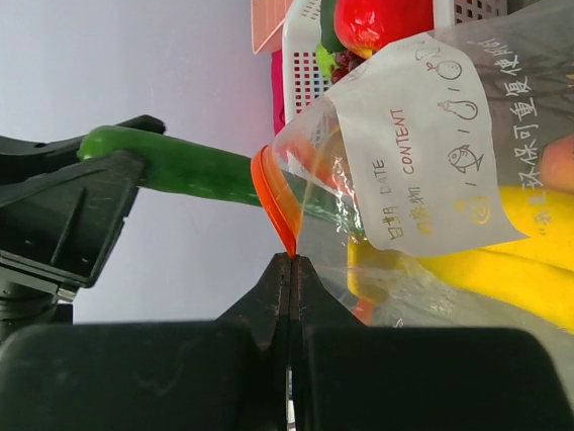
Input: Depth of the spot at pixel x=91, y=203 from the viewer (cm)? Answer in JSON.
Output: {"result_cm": 21.4}
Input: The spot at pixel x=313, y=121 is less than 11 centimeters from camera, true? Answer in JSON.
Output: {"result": false}
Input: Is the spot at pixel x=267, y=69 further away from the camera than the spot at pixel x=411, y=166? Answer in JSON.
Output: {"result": true}
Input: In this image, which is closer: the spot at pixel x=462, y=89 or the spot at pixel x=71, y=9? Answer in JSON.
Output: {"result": "spot at pixel x=462, y=89"}
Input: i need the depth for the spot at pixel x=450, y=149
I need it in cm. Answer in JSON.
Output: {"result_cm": 13.8}
